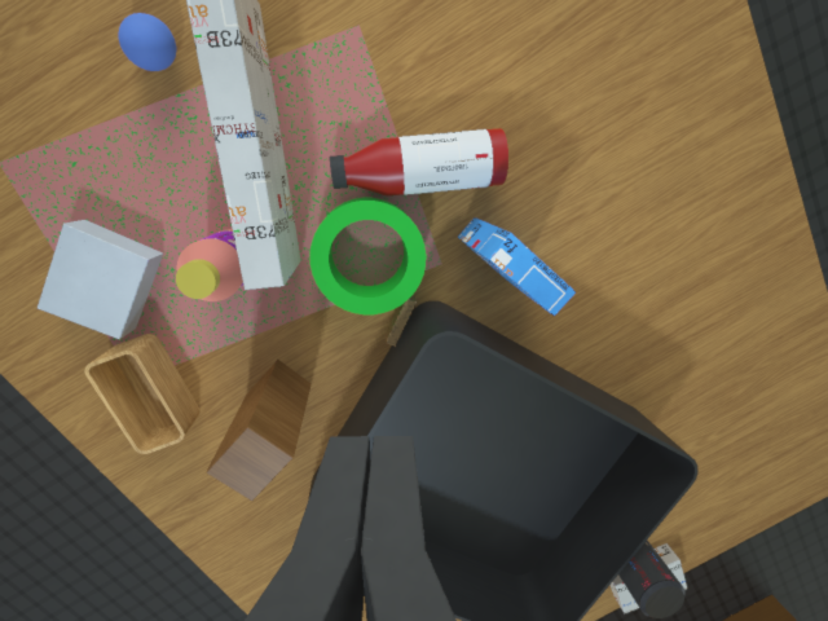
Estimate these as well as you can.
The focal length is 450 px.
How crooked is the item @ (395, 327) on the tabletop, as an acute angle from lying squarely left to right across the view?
65 deg
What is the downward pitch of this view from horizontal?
72 deg
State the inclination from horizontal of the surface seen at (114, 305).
0 deg
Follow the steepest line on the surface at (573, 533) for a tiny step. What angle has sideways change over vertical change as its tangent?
0 deg
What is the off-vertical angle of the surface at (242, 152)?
90 deg
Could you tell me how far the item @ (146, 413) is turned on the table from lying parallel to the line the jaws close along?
71 deg
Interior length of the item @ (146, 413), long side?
10cm
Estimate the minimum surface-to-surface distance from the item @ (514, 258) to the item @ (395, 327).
8cm
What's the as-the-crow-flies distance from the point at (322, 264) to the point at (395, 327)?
11cm
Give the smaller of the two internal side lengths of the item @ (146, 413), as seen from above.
5cm
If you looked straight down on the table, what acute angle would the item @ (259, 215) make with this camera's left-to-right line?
85 deg
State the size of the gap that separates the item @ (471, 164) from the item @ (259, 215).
5cm
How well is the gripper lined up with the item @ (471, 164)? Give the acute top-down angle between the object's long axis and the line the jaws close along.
5 deg
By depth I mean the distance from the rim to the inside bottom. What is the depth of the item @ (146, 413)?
4cm
